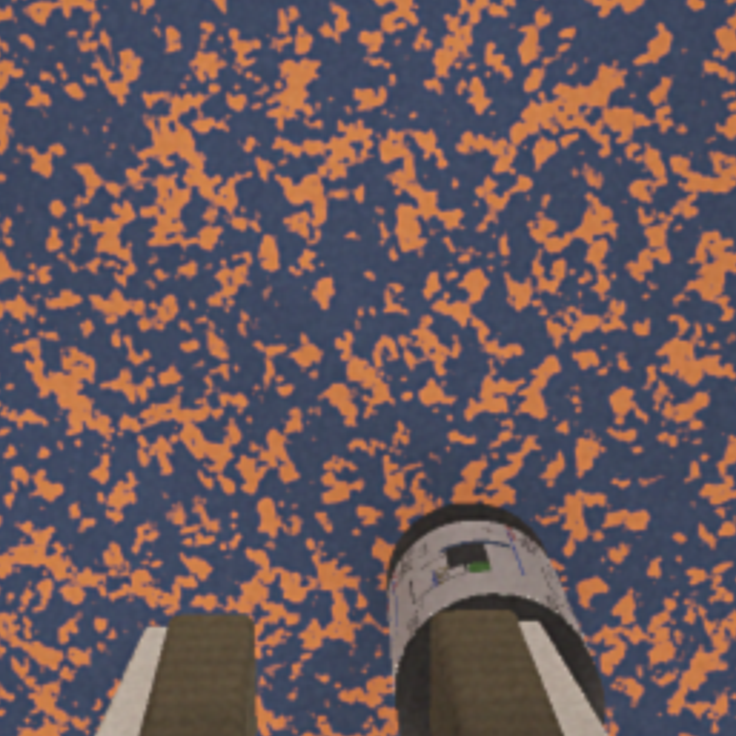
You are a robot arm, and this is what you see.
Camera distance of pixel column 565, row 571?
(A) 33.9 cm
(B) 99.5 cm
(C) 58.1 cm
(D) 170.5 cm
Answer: A
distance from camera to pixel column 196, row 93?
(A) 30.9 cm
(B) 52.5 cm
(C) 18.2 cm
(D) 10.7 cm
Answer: A
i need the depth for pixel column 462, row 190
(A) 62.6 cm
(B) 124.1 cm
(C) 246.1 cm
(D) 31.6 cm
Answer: D
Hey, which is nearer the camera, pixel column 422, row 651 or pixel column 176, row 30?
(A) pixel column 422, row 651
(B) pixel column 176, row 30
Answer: A
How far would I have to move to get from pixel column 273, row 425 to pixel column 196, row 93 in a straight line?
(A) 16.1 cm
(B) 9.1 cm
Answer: B
